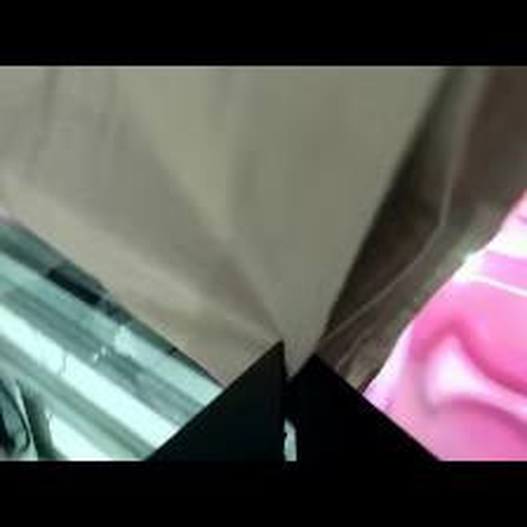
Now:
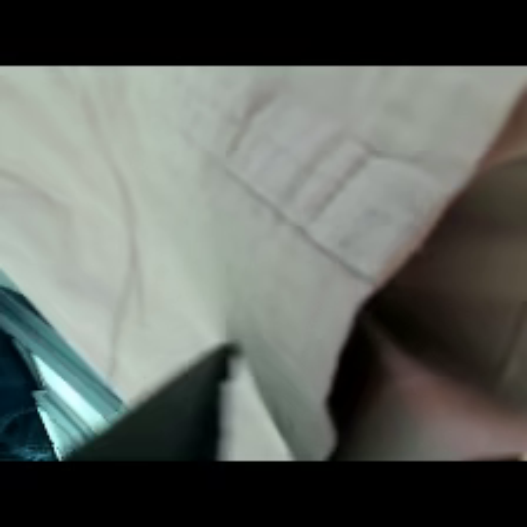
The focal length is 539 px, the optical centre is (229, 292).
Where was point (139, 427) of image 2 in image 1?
on the gripper
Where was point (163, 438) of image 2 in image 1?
on the gripper
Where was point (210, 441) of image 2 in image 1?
on the gripper
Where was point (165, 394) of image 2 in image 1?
on the gripper
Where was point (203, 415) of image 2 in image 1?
on the gripper
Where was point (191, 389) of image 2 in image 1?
on the gripper
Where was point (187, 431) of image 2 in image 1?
on the gripper
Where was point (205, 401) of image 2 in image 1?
on the gripper
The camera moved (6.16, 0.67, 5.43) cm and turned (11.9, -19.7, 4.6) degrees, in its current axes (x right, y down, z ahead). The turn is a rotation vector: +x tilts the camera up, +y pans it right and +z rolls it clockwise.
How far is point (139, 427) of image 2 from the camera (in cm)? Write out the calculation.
In image 1: it moves with the camera, so can't triangulate
Depth ~ 11.0 cm
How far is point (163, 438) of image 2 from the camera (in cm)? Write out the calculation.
In image 1: it moves with the camera, so can't triangulate
Depth ~ 10.5 cm
